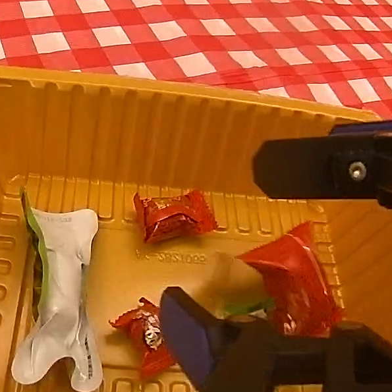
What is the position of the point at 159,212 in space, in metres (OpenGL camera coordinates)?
(-0.021, -0.009, -0.283)

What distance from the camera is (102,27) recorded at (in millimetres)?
415

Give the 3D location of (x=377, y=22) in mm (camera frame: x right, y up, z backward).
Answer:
(241, 208, -565)

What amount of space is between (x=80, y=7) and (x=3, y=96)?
0.675 ft

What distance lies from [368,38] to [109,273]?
419 mm

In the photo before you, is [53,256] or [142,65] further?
[142,65]

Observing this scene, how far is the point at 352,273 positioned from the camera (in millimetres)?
298

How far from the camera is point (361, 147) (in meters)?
0.136

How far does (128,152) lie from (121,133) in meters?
0.014

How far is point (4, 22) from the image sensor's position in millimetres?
389

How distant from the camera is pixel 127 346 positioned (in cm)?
24.4

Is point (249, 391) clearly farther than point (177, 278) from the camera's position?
No

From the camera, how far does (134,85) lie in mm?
277

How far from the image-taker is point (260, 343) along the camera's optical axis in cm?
10.0

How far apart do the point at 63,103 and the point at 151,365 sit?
0.153m

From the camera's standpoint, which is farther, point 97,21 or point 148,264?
point 97,21

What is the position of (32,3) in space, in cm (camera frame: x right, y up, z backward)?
(-14.6, 18.2, -41.6)

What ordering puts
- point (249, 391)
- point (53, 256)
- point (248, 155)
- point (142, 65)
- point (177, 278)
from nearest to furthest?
point (249, 391) < point (53, 256) < point (177, 278) < point (248, 155) < point (142, 65)

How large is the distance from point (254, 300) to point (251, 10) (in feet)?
1.115

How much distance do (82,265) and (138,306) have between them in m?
0.037

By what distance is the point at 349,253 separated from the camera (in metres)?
0.306

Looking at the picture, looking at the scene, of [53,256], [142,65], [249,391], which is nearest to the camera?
[249,391]

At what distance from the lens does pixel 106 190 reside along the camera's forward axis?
0.304 m
